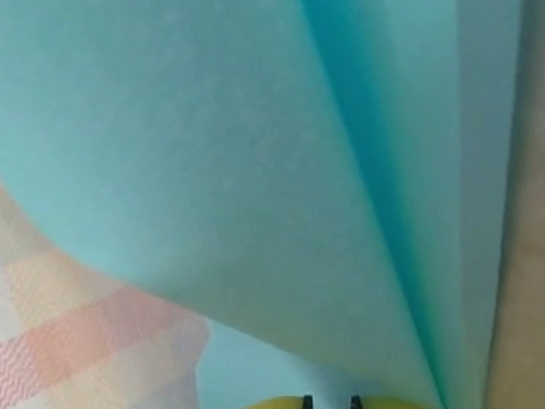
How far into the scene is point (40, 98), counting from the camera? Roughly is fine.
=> 66 millimetres.
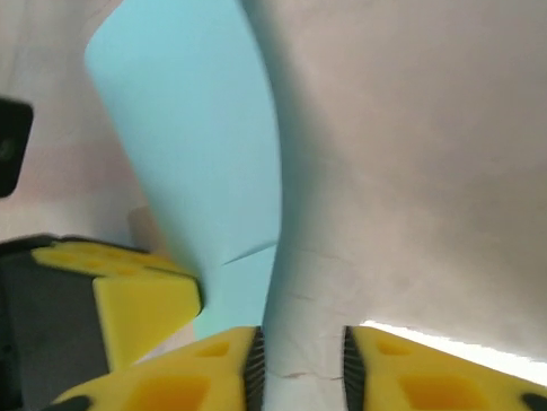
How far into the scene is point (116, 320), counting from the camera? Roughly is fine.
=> 157 millimetres.
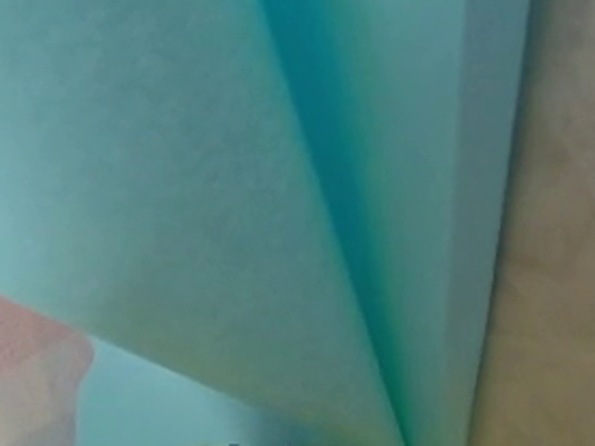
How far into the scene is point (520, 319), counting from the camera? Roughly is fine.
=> 67 millimetres.
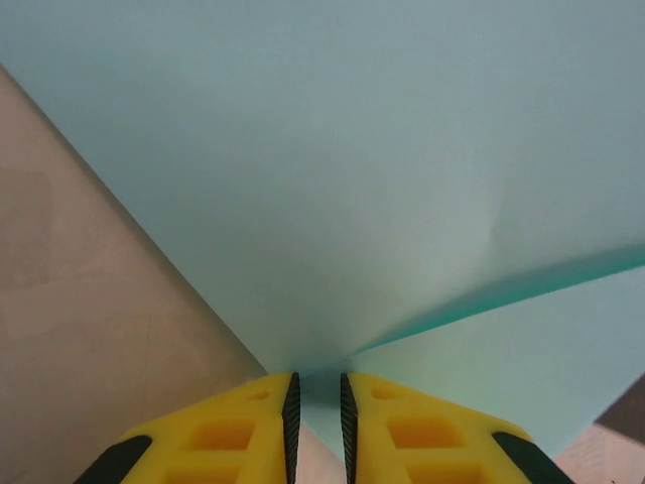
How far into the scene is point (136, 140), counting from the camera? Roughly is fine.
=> 77 millimetres.
